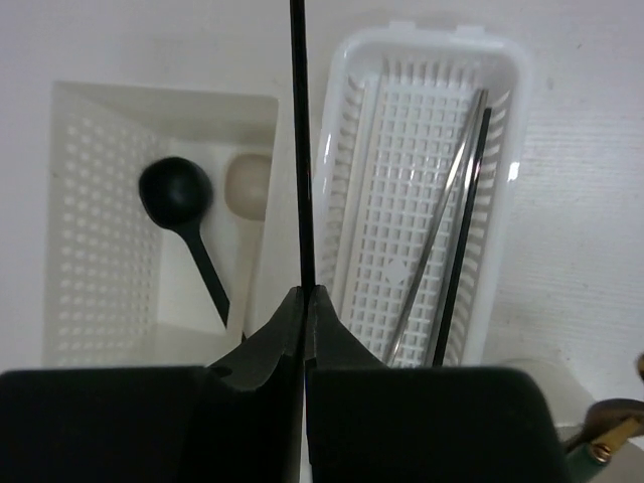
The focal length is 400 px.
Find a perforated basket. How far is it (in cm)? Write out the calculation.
Location: (404, 81)
Edges: (393, 330), (437, 31)
Span in pixels = sqrt((437 - 393)**2 + (330 - 31)**2) = 302 px
Actual span ~ 17.6 cm
Distance from the camera = focal length * actual span / span in pixels = 400 * 17.6 / 302 = 23.3 cm
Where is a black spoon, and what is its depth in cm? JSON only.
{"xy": [175, 188], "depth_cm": 24.8}
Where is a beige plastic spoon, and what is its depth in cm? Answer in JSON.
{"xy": [249, 170], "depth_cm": 24.6}
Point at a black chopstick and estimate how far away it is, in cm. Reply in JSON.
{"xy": [446, 321], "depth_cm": 24.9}
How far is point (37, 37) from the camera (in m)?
0.299
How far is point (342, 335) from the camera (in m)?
0.095
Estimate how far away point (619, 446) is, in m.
0.154
